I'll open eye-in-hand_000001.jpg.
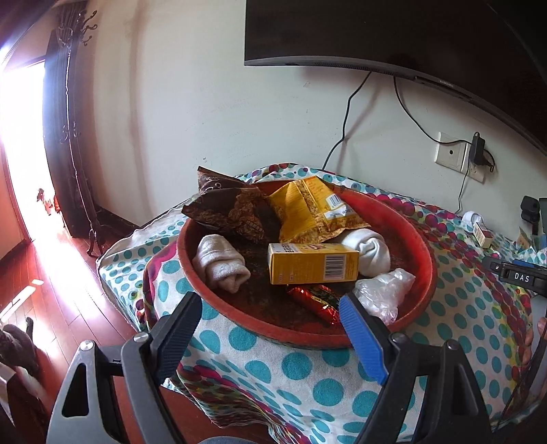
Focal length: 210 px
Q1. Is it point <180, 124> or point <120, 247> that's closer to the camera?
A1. point <120, 247>

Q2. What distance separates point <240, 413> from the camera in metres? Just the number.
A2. 0.327

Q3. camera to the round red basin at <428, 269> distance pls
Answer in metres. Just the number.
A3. 0.192

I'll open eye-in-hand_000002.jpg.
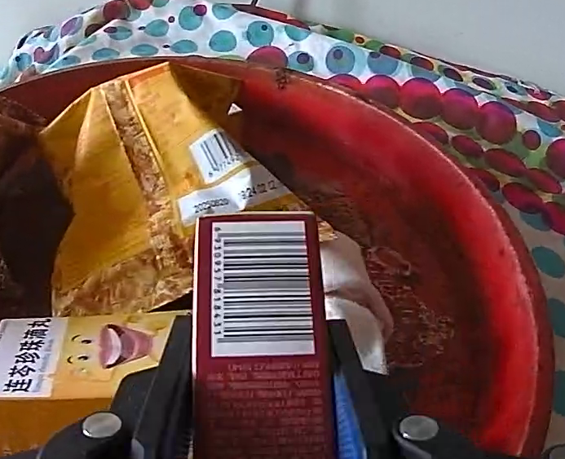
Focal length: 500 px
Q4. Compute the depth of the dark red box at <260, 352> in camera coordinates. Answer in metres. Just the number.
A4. 0.103

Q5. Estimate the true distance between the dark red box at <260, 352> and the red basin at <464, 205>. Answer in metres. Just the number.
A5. 0.175

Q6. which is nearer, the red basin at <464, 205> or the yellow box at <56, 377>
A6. yellow box

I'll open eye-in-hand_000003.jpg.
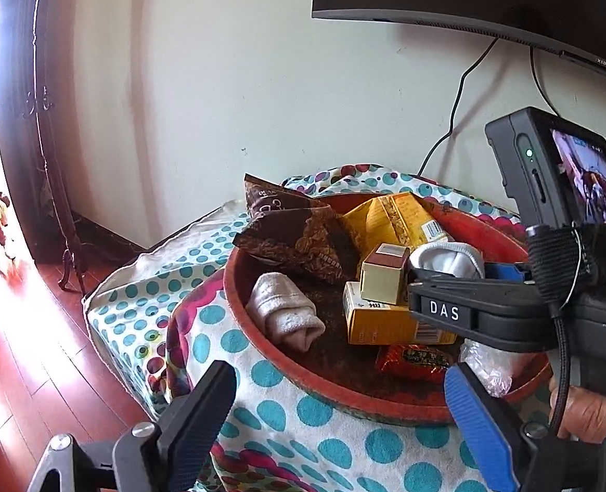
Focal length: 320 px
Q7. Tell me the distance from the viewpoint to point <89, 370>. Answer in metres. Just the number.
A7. 0.882

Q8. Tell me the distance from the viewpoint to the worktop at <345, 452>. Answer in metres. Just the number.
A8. 0.170

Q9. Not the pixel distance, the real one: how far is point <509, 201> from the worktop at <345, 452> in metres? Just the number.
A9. 0.538

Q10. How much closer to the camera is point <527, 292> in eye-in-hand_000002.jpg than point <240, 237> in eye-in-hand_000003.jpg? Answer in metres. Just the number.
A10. 0.073

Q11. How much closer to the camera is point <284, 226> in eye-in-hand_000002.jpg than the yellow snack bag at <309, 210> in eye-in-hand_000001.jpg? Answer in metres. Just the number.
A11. 0.158

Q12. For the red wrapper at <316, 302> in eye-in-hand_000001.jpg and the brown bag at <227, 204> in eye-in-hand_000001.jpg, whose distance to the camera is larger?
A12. brown bag

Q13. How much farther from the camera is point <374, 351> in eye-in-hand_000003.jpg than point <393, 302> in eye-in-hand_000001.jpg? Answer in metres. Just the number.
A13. 0.080

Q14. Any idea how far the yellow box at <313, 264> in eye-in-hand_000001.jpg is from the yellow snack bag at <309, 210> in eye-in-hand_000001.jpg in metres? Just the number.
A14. 0.107

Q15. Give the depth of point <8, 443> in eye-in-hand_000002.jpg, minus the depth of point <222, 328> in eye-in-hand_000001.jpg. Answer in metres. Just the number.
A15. -0.046

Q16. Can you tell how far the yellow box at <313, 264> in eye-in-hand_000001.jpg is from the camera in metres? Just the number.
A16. 0.190

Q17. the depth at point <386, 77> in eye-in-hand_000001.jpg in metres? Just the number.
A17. 0.352

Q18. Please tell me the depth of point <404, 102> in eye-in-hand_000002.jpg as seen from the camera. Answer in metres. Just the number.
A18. 0.366

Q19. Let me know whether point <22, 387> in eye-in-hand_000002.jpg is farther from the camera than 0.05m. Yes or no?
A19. Yes

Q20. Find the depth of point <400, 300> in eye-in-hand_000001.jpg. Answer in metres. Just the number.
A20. 0.161

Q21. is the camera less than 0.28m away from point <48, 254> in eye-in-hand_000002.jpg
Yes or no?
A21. Yes

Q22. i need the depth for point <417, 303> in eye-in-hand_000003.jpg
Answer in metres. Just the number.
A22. 0.160

